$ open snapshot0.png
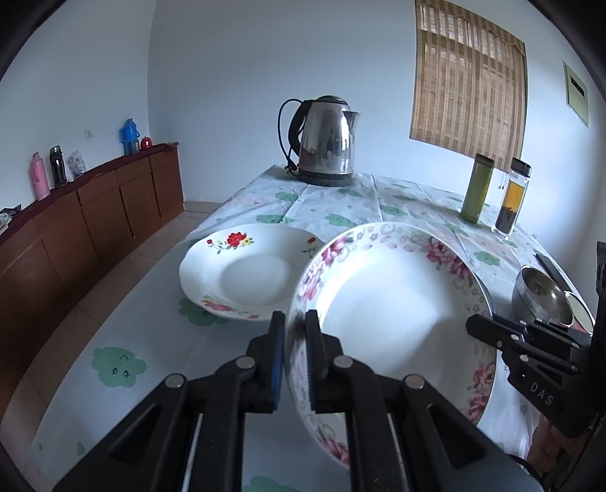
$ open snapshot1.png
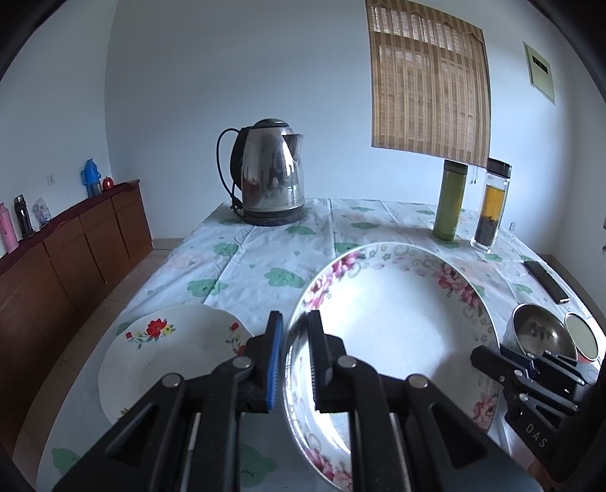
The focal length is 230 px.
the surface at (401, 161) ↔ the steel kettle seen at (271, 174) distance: 1514 mm
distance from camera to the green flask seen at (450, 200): 424 mm
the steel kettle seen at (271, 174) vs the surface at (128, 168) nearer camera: the steel kettle seen at (271, 174)
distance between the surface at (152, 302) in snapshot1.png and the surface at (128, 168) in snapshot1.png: 2271 mm
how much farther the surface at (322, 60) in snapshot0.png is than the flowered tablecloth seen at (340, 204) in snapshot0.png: 795 mm
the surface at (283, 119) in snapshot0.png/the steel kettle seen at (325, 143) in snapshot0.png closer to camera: the steel kettle seen at (325, 143) in snapshot0.png
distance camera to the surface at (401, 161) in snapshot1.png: 1580 mm
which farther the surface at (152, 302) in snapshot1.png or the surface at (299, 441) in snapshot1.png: the surface at (152, 302) in snapshot1.png
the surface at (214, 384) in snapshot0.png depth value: 64 mm
